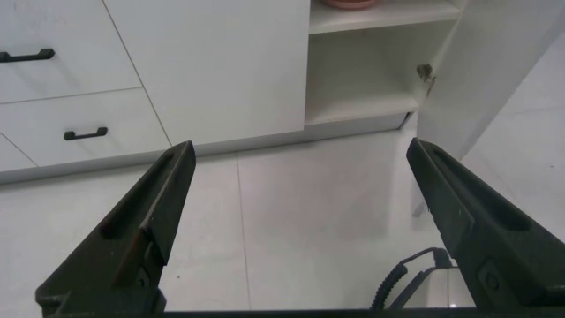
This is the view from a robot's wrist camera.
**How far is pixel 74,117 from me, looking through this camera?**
0.706 meters, roughly.

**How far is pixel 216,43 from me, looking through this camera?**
0.628 meters, roughly.

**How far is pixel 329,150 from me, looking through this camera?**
0.966 meters, roughly.

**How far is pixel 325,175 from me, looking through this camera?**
0.906 meters, roughly.

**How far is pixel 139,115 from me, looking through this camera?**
0.734 meters, roughly.

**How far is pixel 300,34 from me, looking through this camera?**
0.645 meters, roughly.

